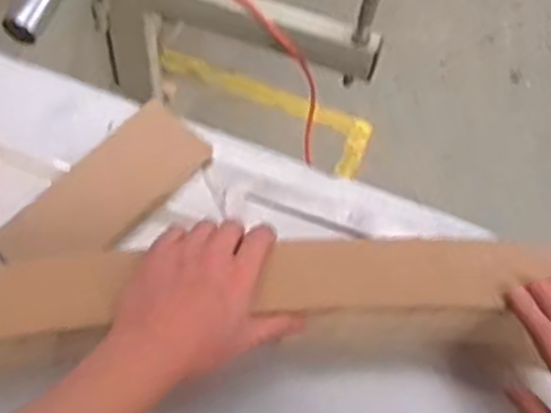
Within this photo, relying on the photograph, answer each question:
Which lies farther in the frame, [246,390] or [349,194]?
[349,194]

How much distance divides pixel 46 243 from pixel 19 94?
18.8cm

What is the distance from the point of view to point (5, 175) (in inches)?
29.00

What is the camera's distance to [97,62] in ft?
4.521

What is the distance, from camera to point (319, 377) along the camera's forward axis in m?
0.648

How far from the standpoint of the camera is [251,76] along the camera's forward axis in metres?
1.857

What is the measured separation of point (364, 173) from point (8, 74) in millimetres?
1069

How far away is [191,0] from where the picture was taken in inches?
47.42

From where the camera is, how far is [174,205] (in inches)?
29.06

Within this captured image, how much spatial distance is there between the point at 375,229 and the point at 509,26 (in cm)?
138.3

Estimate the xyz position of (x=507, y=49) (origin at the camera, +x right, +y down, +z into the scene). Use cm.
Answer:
(58.1, -39.4, 191.0)

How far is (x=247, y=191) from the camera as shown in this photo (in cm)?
73.6

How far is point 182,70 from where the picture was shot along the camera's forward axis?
6.042 ft

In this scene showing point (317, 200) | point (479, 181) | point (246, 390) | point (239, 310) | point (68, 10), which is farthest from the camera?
point (479, 181)

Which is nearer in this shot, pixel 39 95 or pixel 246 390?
pixel 246 390

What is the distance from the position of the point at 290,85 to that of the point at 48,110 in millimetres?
1114

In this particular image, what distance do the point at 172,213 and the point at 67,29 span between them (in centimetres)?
64.9

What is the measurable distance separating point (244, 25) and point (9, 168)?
1.830ft

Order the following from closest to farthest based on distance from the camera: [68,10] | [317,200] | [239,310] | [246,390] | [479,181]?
[239,310]
[246,390]
[317,200]
[68,10]
[479,181]

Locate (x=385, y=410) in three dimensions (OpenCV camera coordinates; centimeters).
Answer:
(9.4, 17.4, 64.4)

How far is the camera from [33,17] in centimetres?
87.2

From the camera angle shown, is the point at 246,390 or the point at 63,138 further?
the point at 63,138

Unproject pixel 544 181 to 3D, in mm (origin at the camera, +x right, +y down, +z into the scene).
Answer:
(632, -58, 1790)
